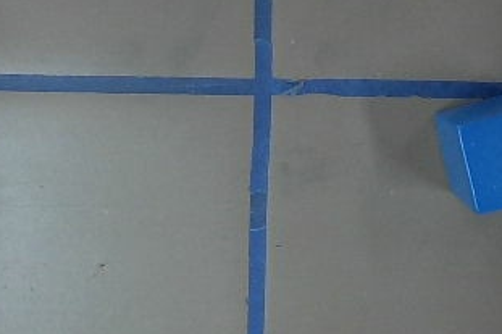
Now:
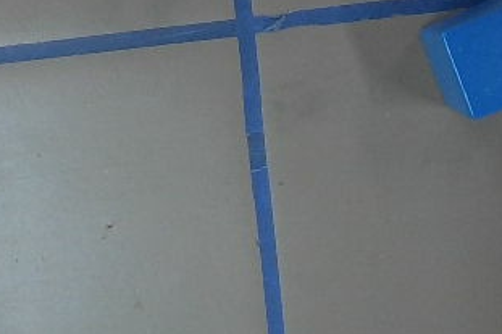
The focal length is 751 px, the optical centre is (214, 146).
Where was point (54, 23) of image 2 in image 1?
[73, 58]
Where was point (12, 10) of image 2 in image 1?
[33, 40]
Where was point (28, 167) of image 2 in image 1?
[28, 196]
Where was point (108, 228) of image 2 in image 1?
[100, 267]
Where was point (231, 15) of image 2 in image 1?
[251, 74]
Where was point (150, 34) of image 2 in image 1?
[168, 82]
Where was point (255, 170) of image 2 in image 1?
[254, 229]
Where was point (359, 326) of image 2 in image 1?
out of view
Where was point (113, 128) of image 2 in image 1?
[118, 169]
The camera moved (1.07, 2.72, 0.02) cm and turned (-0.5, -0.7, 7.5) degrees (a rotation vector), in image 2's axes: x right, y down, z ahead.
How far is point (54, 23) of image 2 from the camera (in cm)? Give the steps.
Match in image 1: (73, 58)
Lens distortion: small
Without the rotation = (73, 58) rotated by (0.5, 0.7, -7.5) degrees = (72, 70)
Shift in y = 70 − 23 = 47 px
Pixels from centre = 70 − 146 = -76 px
Depth = (focal length × move down − pixels from centre × move ahead) / shift = (751 × 2.72 − (-76) × 0.02) / 47 = (2042.72 − (-1.52)) / 47 = 2044.24 / 47 = 43.5 cm
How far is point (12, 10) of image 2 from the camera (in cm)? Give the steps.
Match in image 1: (33, 40)
Lens distortion: small
Without the rotation = (33, 40) rotated by (0.5, 0.7, -7.5) degrees = (30, 58)
Shift in y = 58 − 10 = 48 px
Pixels from centre = 58 − 146 = -88 px
Depth = (focal length × move down − pixels from centre × move ahead) / shift = (751 × 2.72 − (-88) × 0.02) / 48 = (2042.72 − (-1.76)) / 48 = 2044.48 / 48 = 42.6 cm
